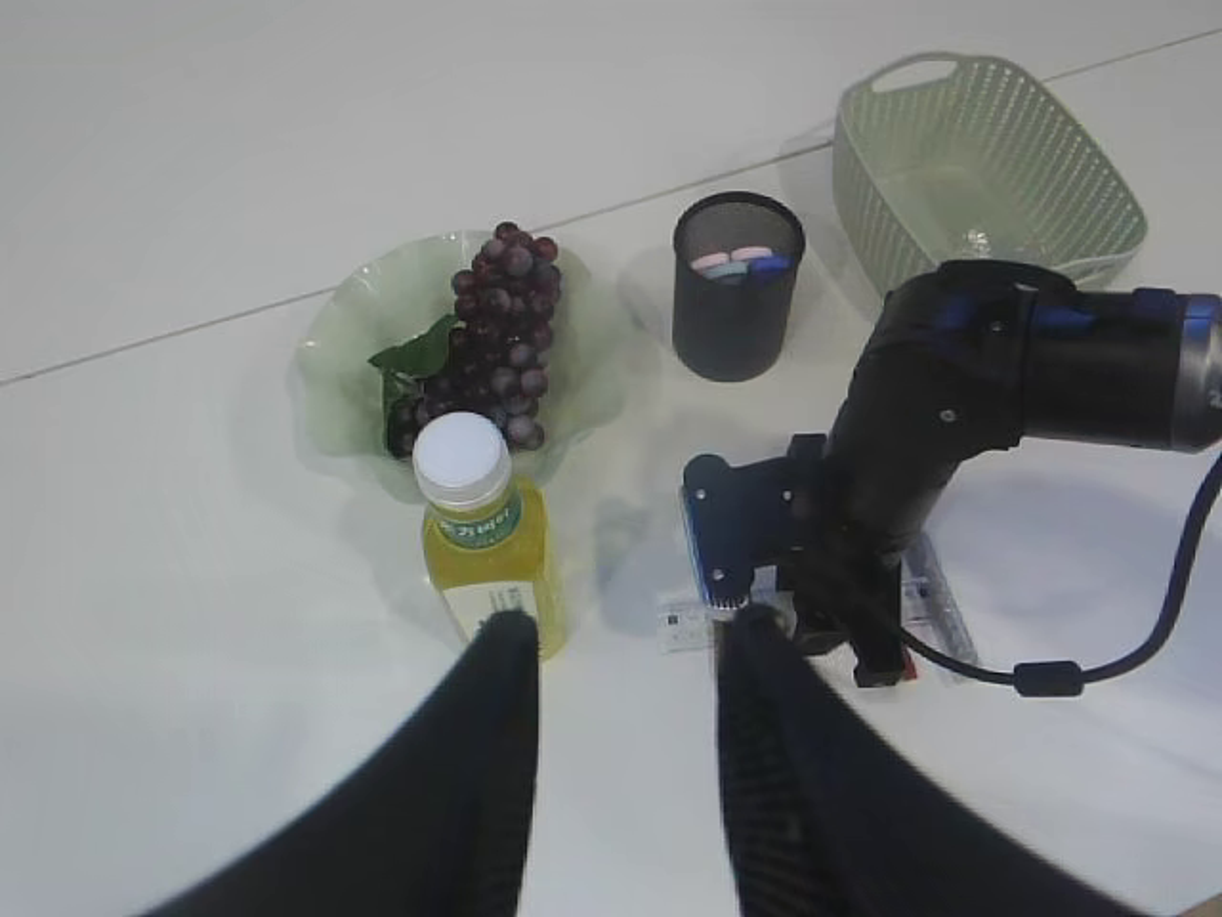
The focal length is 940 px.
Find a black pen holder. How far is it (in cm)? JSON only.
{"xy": [741, 285], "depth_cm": 56.9}
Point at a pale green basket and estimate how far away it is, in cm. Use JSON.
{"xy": [991, 165], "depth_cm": 73.6}
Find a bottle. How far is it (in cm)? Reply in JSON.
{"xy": [480, 545], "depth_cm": 43.3}
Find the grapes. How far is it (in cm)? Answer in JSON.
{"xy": [493, 335], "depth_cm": 59.6}
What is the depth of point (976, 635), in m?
0.556
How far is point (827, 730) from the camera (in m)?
0.088
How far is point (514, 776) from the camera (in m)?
0.098
